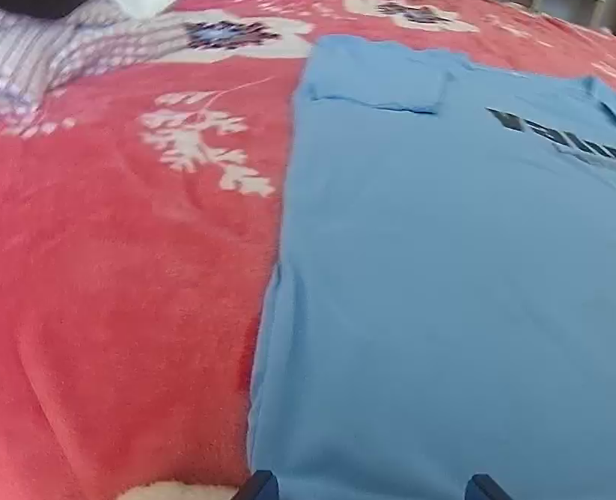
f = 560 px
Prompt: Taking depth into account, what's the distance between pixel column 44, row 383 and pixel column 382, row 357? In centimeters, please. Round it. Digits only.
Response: 12

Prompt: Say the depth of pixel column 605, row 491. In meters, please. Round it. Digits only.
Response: 0.16

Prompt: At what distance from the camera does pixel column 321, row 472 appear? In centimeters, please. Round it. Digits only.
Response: 16

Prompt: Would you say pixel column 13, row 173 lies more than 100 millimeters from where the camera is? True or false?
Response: True.

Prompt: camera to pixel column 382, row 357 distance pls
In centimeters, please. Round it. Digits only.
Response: 20

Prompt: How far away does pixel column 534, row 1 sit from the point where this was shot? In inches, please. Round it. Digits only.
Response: 80

